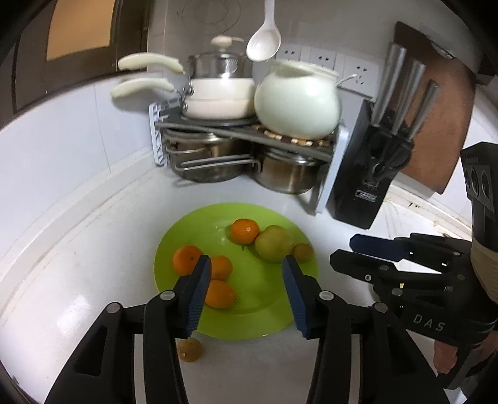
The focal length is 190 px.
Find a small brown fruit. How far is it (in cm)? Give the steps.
Location: (303, 253)
Endpoints: (296, 243), (310, 260)
Apparent size = √((310 - 296)² + (260 - 243)²) = 22 px
Real size ≈ 3.1 cm
Depth = focal length · real size / apparent size = 190 · 3.1 / 22 = 26.8 cm
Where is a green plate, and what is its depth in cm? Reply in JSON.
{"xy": [258, 298], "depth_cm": 21.6}
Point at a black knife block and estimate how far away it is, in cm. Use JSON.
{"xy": [370, 173], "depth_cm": 27.5}
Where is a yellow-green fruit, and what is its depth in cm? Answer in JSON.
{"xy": [273, 243], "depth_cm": 23.7}
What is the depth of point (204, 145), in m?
0.339
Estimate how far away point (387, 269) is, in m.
0.099
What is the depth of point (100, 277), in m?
0.207
